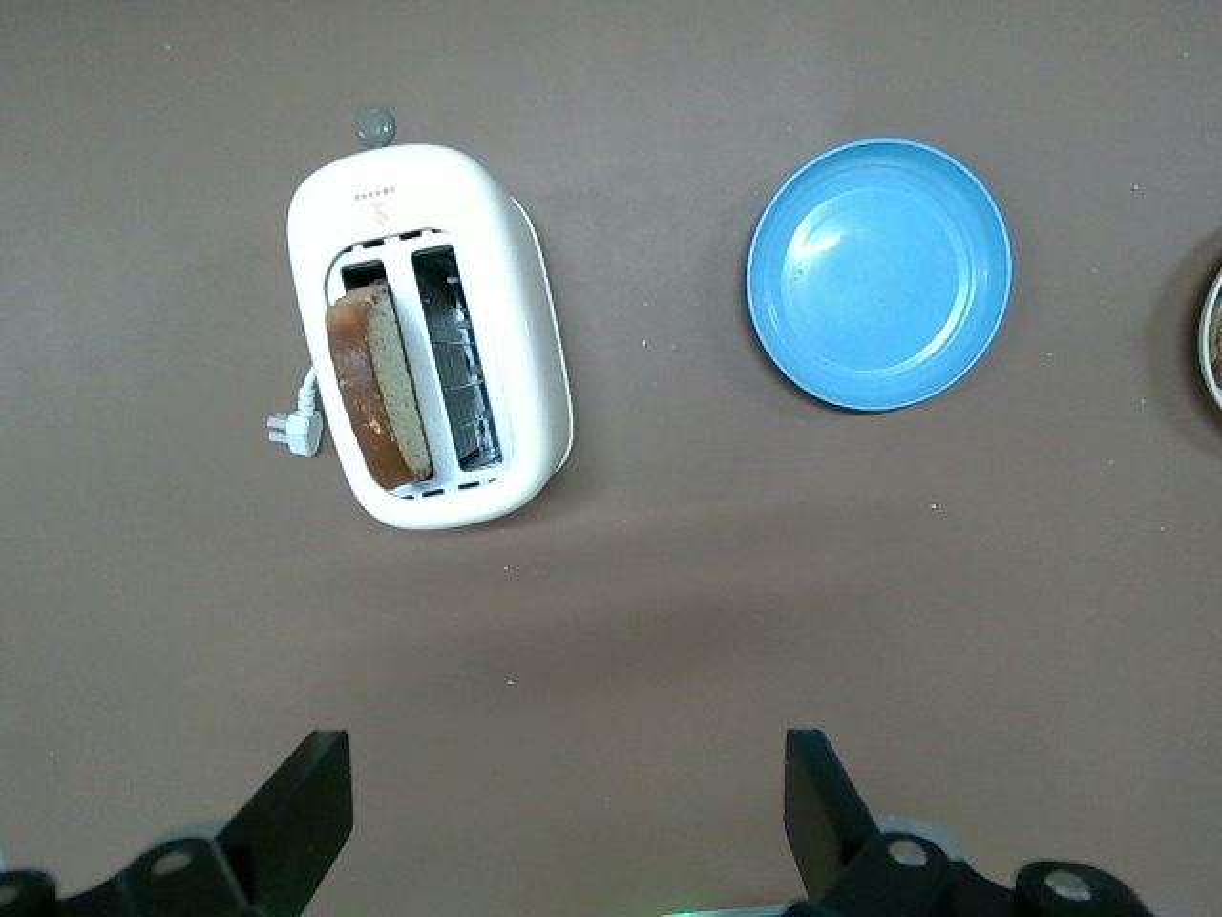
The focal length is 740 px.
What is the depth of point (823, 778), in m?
0.127
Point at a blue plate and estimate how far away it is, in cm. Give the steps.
Position in the image: (881, 247)
Edge pixels: (782, 370), (974, 178)
Size in pixels = √((974 − 782)² + (370 − 178)²) = 272 px
True size ≈ 19.6 cm
Distance from the camera = focal length × true size ÷ size in pixels = 740 × 19.6 ÷ 272 = 53.3 cm
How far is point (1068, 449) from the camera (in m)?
0.593
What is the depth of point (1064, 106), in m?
0.552
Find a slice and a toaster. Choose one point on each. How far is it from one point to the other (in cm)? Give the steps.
Slice: at (363, 325), depth ≈ 36.5 cm
Toaster: at (413, 218), depth ≈ 41.3 cm
Gap in the image plane ≈ 7.0 cm
Depth gap = 41.3 − 36.5 = 4.8 cm
Total distance = √(gap in the image plane² + depth gap²) = √(7.0² + 4.8²) = 8.5 cm
